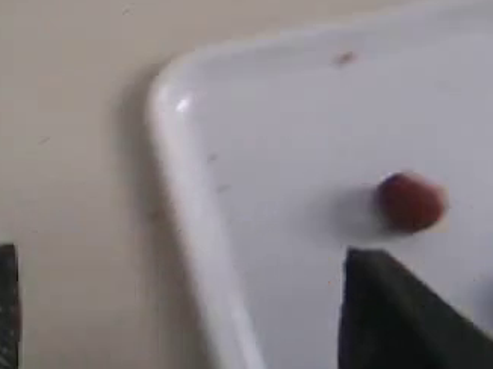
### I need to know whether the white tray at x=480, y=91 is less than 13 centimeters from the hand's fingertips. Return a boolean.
False

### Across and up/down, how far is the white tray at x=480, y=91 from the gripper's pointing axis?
Right 13.6 centimeters and down 4.3 centimeters

